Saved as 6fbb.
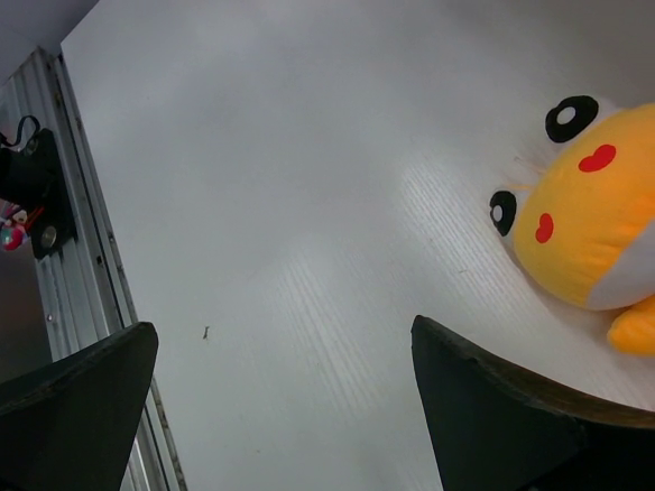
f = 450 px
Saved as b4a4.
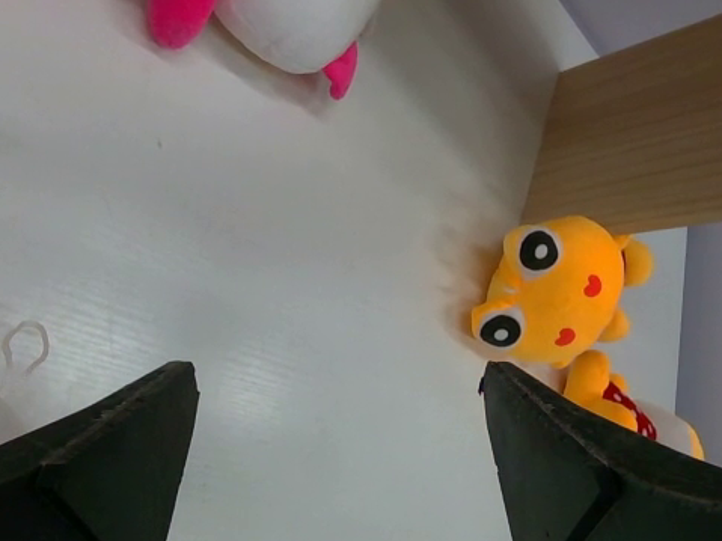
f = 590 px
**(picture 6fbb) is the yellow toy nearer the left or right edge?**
right

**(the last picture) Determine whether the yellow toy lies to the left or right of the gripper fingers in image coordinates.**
right

